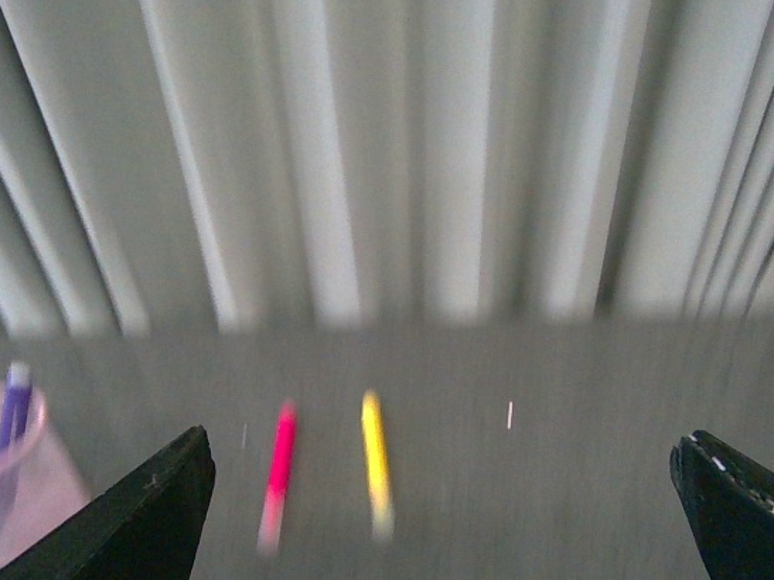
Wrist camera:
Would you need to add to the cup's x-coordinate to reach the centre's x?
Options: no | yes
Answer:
yes
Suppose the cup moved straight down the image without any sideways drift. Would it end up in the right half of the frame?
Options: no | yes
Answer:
no
